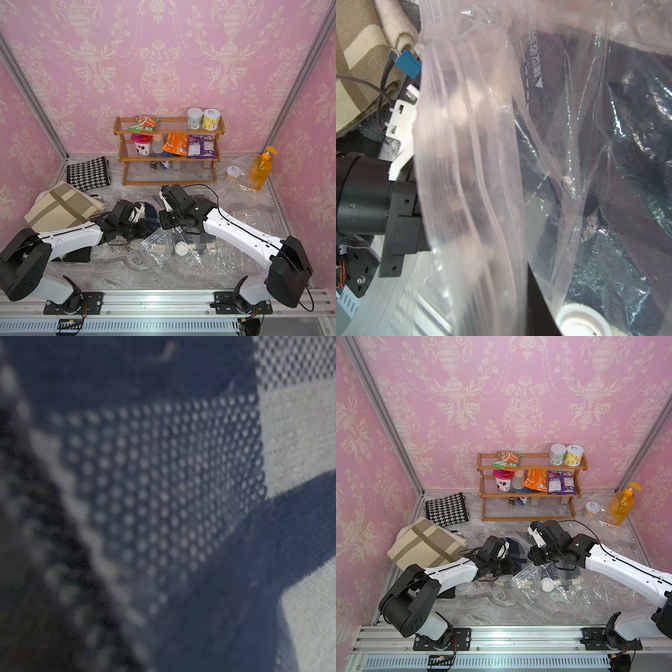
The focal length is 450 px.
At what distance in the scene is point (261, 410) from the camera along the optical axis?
0.085 m

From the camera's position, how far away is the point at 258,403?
0.084m

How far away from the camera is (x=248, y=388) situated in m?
0.081

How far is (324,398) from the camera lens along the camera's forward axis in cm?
9.5

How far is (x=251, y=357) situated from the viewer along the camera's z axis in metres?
0.080

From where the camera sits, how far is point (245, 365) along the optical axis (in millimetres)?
79

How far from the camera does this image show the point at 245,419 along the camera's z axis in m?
0.082

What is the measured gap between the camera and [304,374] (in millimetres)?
89

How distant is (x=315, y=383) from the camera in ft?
0.302
